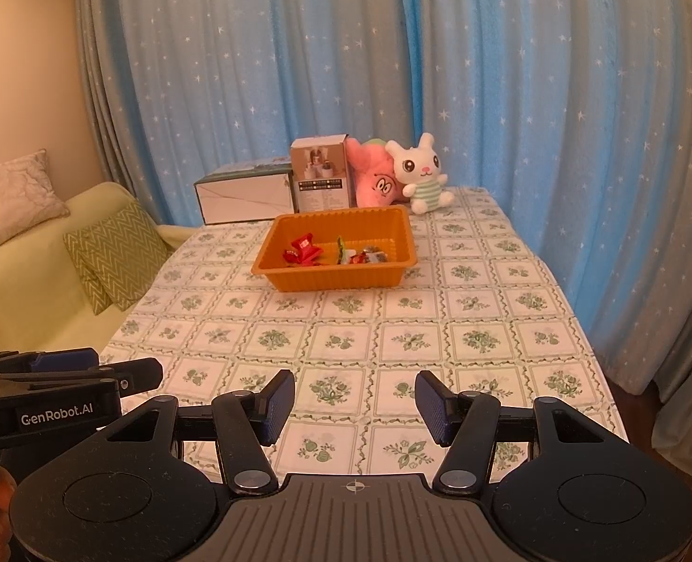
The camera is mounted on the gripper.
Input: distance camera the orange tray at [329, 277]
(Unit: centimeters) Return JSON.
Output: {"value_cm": 57.0}
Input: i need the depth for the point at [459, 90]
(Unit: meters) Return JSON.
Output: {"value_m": 0.812}
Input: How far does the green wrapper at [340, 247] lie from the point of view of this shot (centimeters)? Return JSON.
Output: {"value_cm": 64.8}
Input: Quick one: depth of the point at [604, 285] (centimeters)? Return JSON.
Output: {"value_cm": 101.0}
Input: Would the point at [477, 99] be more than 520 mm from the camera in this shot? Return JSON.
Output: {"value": true}
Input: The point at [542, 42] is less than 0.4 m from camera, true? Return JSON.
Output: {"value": false}
